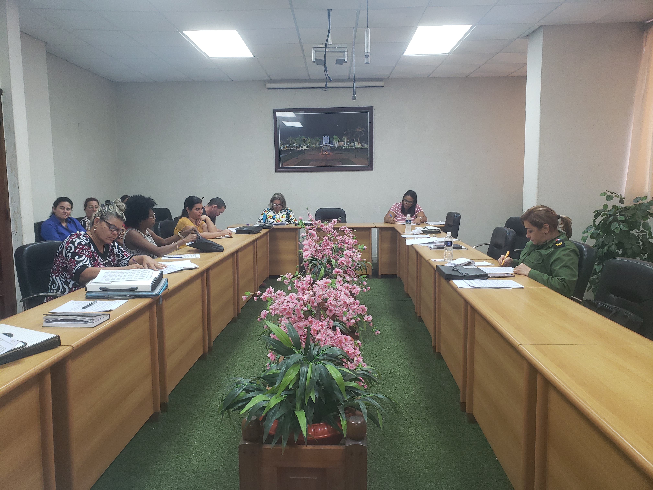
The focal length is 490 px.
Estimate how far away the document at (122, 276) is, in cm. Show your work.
Edges: (97, 276), (157, 274)
Real size: about 33.5 cm
Apparent size = sqrt((157 - 97)^2 + (276 - 274)^2) = 60 px
Depth = focal length * real size / apparent size = 490 * 33.5 / 60 = 273.6 cm
